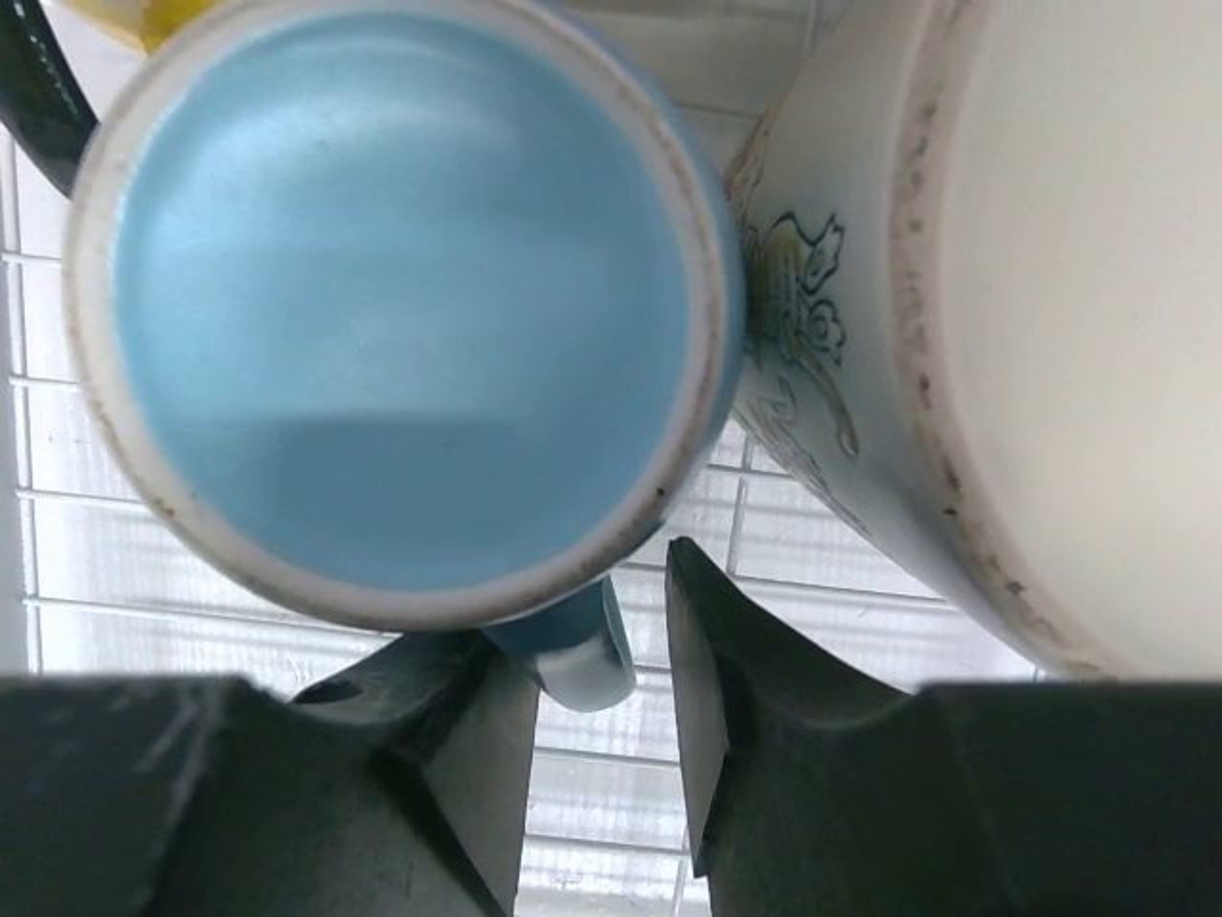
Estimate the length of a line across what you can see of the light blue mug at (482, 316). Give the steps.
Real size ≈ 6.8 cm
Opposite edges: (67, 316), (741, 316)
Apparent size = 741 - 67 = 674 px
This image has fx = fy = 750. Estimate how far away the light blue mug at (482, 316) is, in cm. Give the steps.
Depth = focal length · real size / apparent size = 750 · 6.8 / 674 = 7.6 cm
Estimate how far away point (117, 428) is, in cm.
7.4
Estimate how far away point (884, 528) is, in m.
0.08
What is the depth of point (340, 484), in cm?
7.7
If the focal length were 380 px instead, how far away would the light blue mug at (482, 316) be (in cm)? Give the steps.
Depth = focal length · real size / apparent size = 380 · 6.8 / 674 = 3.8 cm
